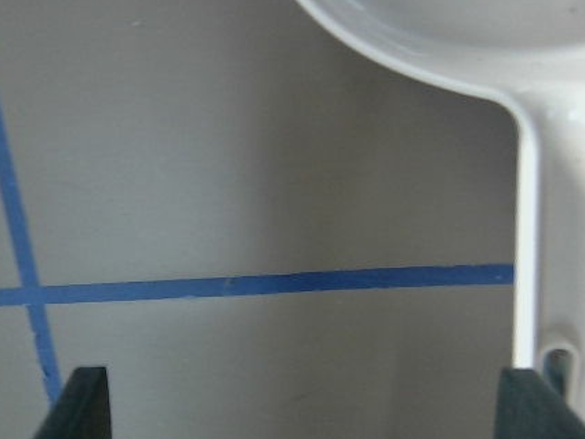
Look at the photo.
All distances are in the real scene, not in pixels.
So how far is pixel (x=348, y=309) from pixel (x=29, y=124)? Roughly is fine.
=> About 17 cm, straight-line.
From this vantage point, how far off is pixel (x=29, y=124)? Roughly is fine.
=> 28 cm or so.
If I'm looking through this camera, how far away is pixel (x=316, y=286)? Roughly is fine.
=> 29 cm.
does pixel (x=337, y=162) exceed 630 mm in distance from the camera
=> no
